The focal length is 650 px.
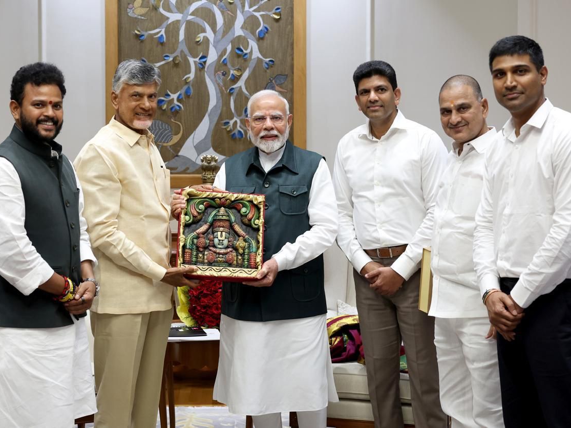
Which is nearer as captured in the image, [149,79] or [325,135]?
[149,79]

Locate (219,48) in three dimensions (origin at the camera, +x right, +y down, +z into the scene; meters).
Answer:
(-0.50, -1.26, 5.00)

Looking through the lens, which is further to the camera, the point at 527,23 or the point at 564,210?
the point at 527,23

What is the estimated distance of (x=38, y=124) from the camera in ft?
7.40

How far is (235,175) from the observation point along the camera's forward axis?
3005 millimetres

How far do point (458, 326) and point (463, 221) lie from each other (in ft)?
1.38

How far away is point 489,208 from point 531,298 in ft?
1.42

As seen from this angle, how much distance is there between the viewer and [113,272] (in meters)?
2.67

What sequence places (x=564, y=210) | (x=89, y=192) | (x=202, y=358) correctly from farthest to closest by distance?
(x=202, y=358) → (x=89, y=192) → (x=564, y=210)

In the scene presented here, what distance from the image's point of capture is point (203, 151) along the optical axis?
16.5 ft

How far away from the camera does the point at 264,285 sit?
2.73m

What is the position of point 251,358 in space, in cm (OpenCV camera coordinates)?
(-15, 62, 282)

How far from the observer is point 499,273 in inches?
91.1

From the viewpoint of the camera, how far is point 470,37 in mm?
4840

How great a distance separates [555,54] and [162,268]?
128 inches

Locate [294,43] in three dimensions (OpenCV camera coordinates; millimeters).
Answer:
(66, -1299, 4996)

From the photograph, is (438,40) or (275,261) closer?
(275,261)

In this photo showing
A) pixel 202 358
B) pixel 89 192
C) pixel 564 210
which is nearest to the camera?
pixel 564 210

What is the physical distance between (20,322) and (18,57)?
3219 millimetres

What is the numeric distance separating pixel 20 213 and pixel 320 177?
4.36ft

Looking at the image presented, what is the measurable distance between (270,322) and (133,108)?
1.08 metres

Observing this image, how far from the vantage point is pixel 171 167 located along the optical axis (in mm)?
5029

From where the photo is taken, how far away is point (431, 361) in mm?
2984
